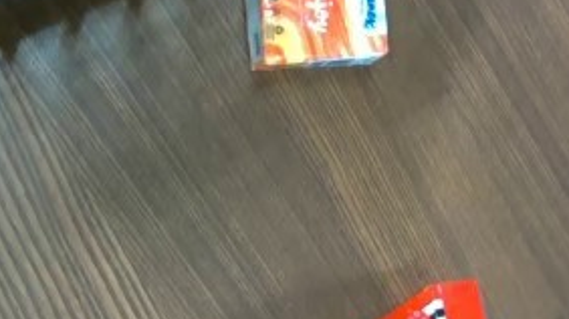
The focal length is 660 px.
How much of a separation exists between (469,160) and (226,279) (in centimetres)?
17.0

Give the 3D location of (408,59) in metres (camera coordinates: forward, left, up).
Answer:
(0.419, -0.072, 0.058)

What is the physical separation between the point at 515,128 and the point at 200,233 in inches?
8.42

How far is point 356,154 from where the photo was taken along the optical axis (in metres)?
0.400

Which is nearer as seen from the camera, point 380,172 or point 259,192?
point 259,192

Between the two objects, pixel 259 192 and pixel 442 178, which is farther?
pixel 442 178

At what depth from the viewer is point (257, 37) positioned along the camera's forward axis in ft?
1.210

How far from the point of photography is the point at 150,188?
1.161ft

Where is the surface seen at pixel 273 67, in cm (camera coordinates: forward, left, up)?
(38.4, 0.8, 5.1)

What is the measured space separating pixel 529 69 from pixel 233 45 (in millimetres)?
195

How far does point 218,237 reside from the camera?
36.4 centimetres

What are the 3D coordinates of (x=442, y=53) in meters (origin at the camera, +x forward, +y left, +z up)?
(0.428, -0.094, 0.063)

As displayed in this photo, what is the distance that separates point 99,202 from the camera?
13.50 inches

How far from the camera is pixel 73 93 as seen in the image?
345 millimetres

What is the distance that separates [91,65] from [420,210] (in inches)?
8.31

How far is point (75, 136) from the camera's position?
343 mm

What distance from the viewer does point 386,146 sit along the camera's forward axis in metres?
0.407

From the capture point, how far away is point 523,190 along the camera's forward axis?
43.8cm

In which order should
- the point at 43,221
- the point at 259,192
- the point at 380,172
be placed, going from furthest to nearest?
the point at 380,172
the point at 259,192
the point at 43,221

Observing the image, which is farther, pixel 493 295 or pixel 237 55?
pixel 493 295

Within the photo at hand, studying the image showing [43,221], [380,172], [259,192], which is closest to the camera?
[43,221]

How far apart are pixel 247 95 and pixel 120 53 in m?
0.075

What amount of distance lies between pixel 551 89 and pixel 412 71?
99 mm
